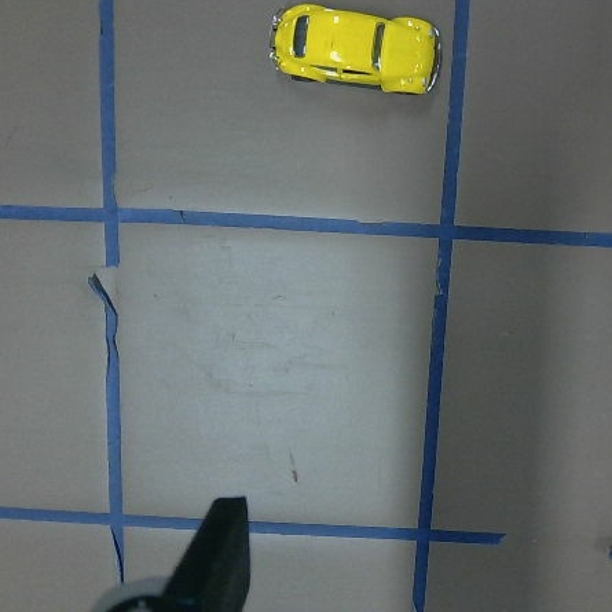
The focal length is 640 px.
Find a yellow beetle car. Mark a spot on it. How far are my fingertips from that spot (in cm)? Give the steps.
Where the fingertips would meet: at (438, 512), depth ≈ 16.0 cm
Yellow beetle car: at (322, 44), depth ≈ 40.8 cm
Ahead = object depth - fingertip depth = 40.8 - 16.0 = 24.8 cm
Right of the fingertips ≈ -5.6 cm
Down from the fingertips ≈ -21.0 cm
Straight-line distance = √(ahead² + right² + down²) = √(24.8² + (-5.6)² + (-21.0)²) = 33.0 cm
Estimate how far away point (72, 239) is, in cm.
45.6
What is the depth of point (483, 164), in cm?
44.9
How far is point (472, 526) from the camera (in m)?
0.50
